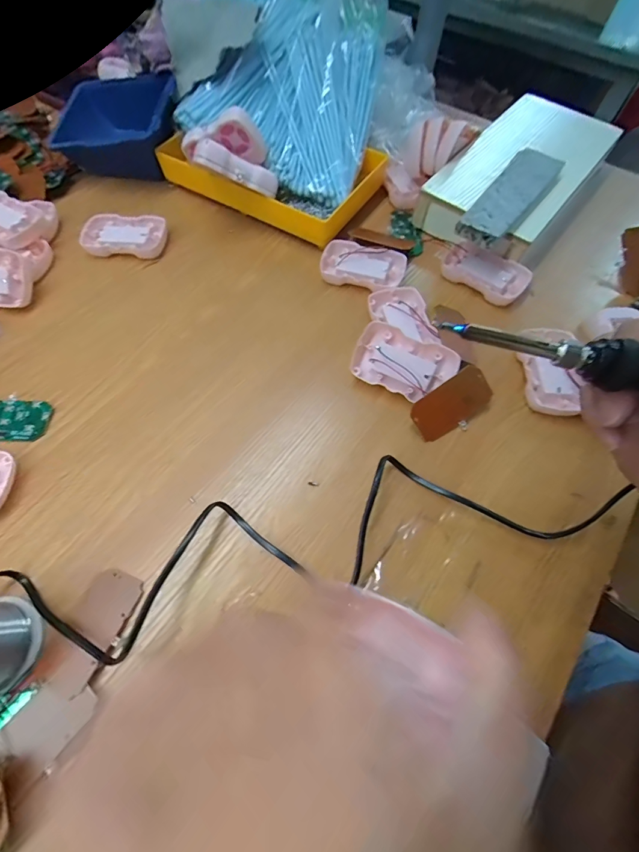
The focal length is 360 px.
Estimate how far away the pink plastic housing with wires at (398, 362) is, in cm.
32.8
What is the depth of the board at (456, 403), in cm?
31.5
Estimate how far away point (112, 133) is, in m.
0.425
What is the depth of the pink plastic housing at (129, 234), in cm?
41.0
